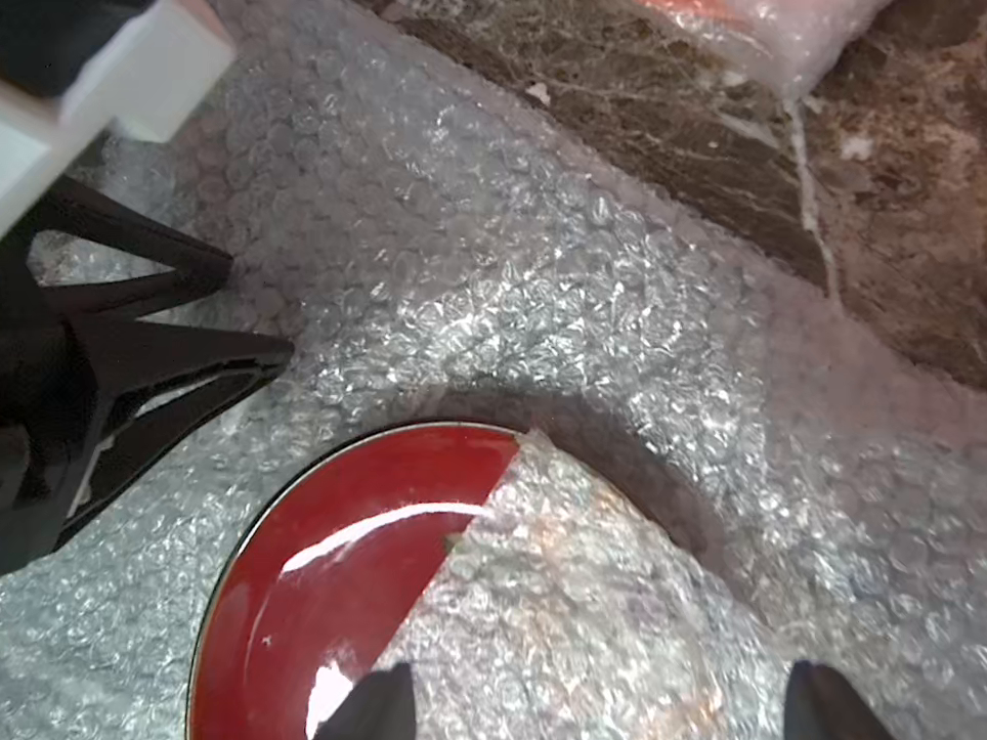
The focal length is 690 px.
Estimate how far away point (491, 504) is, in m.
0.20
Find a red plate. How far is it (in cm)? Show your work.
Pixel: (328, 573)
Opposite edges: (234, 554), (378, 656)
Span in pixels = sqrt((378 - 234)^2 + (656 - 554)^2) = 176 px
Real span ≈ 5.1 cm
Distance from the camera = focal length * real span / span in pixels = 690 * 5.1 / 176 = 20.0 cm
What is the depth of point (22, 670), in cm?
23.6
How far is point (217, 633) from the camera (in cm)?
20.2
